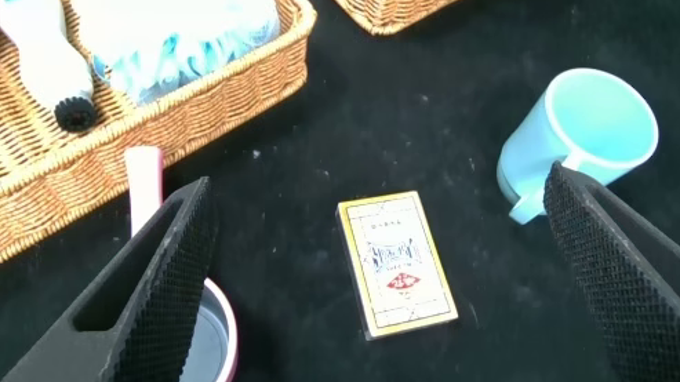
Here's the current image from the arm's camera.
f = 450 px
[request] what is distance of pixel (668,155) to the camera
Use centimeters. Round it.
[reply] 41 cm.
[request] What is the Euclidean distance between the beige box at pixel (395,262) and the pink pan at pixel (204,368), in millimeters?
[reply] They're about 141 mm apart.
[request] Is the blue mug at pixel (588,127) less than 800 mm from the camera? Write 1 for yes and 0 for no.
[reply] 1
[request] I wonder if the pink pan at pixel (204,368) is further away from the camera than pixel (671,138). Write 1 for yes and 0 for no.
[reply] 0
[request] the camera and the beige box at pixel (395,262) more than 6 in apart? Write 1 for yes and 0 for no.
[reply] 1
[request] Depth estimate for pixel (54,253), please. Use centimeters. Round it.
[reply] Estimated at 30 cm.
